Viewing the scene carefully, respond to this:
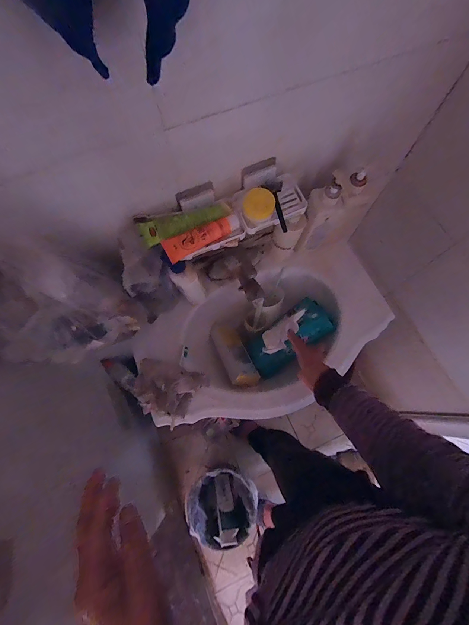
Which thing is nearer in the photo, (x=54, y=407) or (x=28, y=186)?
(x=28, y=186)

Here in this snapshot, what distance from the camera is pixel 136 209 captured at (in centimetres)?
49.0

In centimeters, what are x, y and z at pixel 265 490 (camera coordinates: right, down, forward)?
(13.4, 76.7, 122.0)

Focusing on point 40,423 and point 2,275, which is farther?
point 40,423

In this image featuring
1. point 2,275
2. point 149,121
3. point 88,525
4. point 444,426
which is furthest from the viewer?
point 444,426

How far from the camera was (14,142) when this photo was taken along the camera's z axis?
1.216ft

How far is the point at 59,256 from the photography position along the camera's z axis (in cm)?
42.4

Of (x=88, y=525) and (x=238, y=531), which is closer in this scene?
(x=88, y=525)

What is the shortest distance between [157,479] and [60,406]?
645 mm

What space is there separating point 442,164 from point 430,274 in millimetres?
259

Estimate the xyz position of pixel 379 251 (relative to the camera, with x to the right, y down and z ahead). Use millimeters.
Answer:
(441, -186, 859)

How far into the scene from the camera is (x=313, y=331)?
2.162ft

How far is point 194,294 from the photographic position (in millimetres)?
631

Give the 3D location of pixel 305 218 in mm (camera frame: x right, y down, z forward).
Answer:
(152, -200, 604)

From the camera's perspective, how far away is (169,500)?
3.882 ft

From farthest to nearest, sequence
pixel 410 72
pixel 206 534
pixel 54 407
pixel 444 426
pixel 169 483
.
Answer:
pixel 169 483 > pixel 206 534 > pixel 444 426 > pixel 54 407 > pixel 410 72

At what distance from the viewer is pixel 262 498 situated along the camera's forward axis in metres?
1.18

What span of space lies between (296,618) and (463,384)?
0.84 metres

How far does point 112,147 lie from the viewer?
1.466 ft

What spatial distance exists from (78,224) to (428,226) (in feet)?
2.56

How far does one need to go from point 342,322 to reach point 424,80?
531mm

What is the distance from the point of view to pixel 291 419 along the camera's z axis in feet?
4.35

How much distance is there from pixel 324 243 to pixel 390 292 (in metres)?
0.37
